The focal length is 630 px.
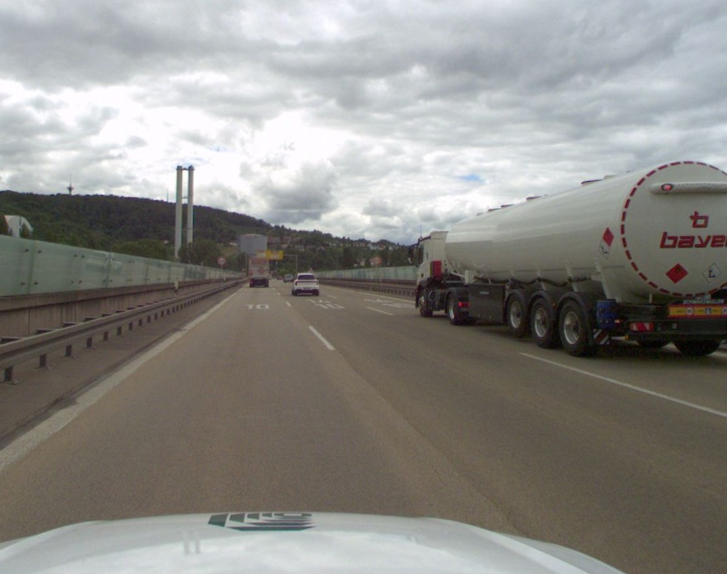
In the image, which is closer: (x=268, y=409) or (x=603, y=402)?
(x=268, y=409)

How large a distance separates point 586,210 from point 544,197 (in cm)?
291

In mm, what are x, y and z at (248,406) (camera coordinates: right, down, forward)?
(-1401, 1382, 7340)

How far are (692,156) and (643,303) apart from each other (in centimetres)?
241

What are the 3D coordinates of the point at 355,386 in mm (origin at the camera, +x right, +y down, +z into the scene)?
(-178, 1337, 8813)

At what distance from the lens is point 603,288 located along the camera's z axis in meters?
12.7

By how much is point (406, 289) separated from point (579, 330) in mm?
30420

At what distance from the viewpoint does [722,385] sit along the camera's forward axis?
954 centimetres

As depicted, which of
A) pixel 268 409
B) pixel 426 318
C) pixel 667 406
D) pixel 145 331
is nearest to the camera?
pixel 268 409

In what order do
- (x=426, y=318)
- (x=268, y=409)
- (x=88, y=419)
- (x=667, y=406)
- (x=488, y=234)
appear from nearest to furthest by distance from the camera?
(x=88, y=419) → (x=268, y=409) → (x=667, y=406) → (x=488, y=234) → (x=426, y=318)

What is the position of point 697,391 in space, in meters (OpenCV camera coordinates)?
(4.12, 1.30, 9.01)

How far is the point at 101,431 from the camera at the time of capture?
5917 millimetres

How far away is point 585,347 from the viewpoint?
12241mm

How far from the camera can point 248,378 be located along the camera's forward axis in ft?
30.2

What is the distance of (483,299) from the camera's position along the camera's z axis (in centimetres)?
1735

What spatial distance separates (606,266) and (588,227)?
775 millimetres

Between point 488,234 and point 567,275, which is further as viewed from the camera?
point 488,234

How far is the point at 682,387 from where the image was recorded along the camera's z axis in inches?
364

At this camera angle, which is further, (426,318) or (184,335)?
(426,318)

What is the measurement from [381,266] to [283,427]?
4918 centimetres

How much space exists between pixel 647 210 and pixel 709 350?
342cm

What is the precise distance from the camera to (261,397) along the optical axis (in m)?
7.86

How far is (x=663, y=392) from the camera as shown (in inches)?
349
